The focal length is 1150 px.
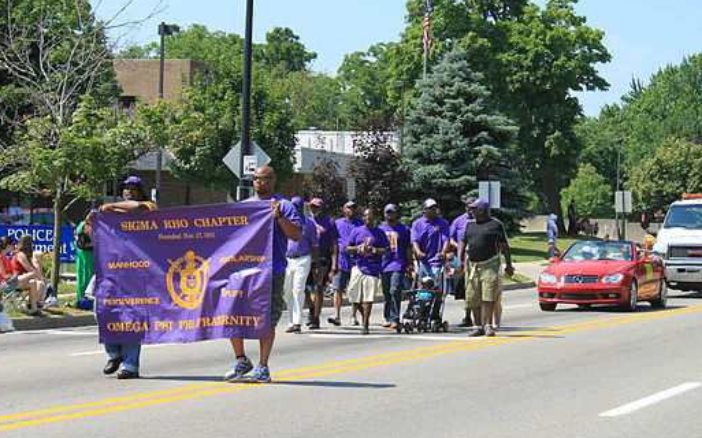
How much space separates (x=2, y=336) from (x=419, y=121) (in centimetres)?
2969

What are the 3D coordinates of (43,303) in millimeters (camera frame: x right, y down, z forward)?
(-5156, 1410, 19375)

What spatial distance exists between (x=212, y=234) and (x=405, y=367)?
9.48 feet

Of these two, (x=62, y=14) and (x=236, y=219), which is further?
(x=62, y=14)

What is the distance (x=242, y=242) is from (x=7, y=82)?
3298 centimetres

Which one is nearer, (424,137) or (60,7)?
(60,7)

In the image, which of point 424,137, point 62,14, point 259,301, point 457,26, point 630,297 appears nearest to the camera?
point 259,301

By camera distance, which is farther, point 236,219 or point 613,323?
point 613,323

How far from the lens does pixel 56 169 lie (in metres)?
21.2

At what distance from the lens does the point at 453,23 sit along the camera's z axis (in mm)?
61591

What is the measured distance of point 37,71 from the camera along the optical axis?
3646 cm

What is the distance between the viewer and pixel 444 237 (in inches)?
679

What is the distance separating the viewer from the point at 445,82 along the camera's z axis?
45.2 metres

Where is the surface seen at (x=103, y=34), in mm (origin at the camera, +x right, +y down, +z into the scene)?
(-5988, -4451, 27973)

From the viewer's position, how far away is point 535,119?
62.4m

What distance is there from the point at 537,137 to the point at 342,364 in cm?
5171

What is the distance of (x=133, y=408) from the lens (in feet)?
30.4

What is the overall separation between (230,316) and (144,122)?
15.1 meters

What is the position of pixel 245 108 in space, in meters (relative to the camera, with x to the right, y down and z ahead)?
(-2.32, -2.42, 25.37)

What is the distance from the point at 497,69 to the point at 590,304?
39.7m

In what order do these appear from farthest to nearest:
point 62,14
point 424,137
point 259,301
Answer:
point 424,137 > point 62,14 > point 259,301

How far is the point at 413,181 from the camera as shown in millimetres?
43275

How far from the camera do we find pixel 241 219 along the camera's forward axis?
414 inches
